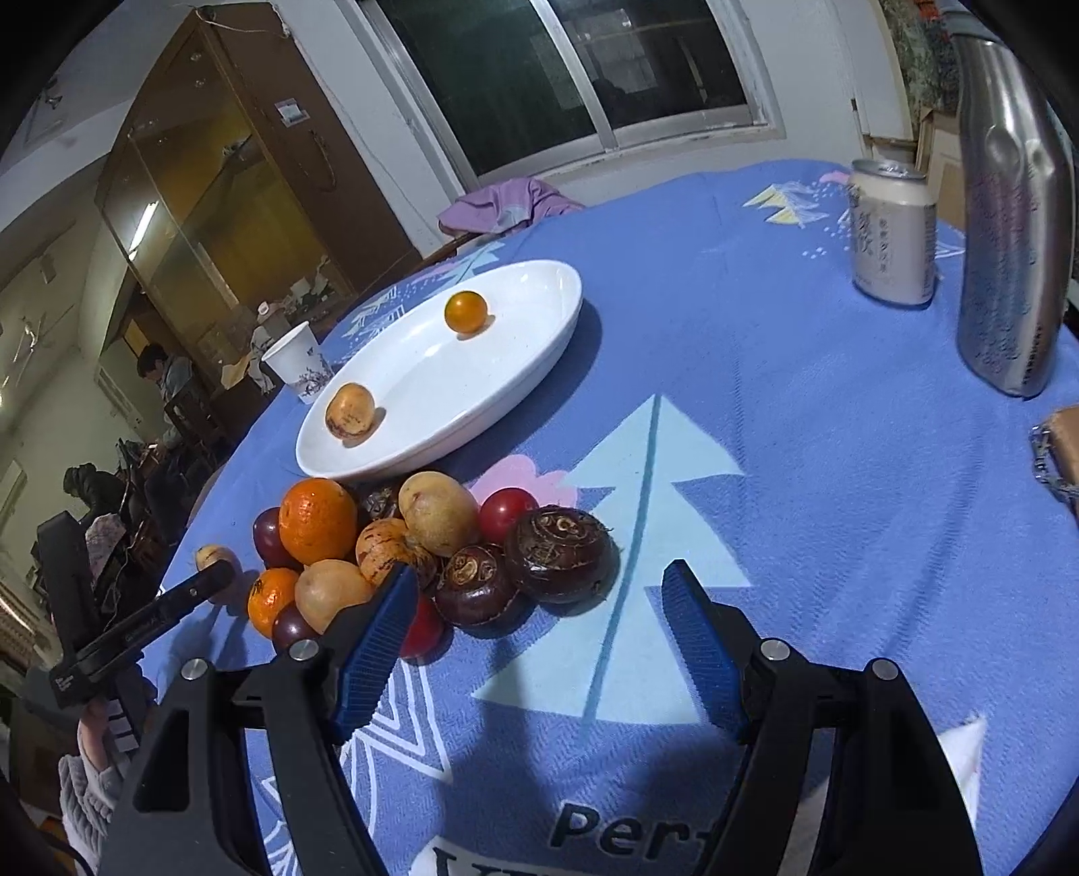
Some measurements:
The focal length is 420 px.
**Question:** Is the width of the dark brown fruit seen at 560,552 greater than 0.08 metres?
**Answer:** no

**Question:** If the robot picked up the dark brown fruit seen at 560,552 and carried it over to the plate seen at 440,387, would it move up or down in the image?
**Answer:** up

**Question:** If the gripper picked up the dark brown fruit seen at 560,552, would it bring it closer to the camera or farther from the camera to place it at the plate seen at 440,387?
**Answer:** farther

